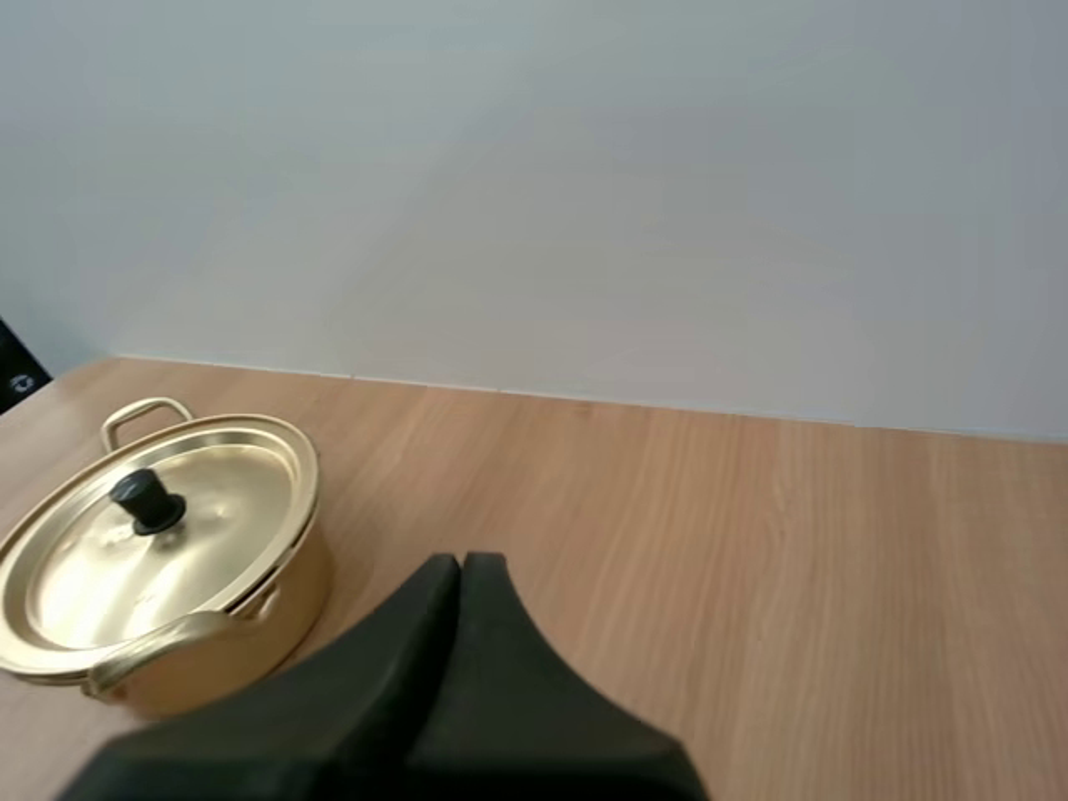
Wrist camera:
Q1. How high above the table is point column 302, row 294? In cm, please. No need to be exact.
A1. 8

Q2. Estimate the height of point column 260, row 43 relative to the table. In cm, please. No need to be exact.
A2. 25

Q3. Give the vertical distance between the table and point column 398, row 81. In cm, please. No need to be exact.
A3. 22

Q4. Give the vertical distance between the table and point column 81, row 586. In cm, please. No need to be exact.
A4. 7

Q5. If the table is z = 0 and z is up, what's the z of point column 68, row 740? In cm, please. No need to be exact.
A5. 0

